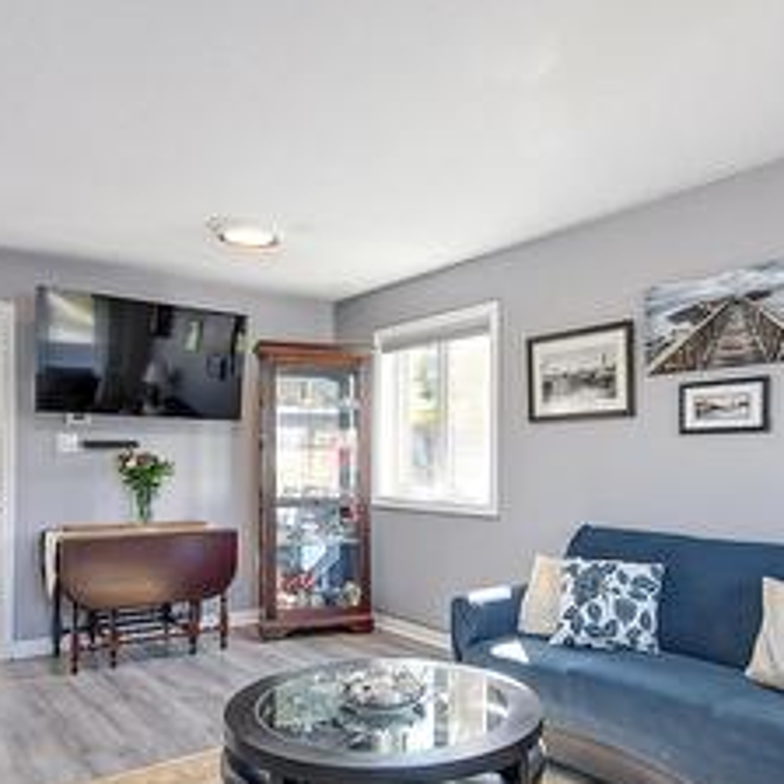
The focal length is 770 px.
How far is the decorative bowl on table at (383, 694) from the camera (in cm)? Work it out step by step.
Edge pixels: (343, 691), (425, 691)
True span ≈ 22.6 cm
Span in pixels = 425 - 343 = 82 px
Distance = focal length × true span / span in pixels = 770 × 22.6 / 82 = 212.2 cm
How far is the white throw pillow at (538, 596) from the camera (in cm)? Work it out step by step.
Edge pixels: (549, 555), (535, 636)
True span ≈ 34.2 cm
Span in pixels = √((549 - 535)² + (636 - 555)²) = 82 px
Distance = focal length × true span / span in pixels = 770 × 34.2 / 82 = 321.1 cm
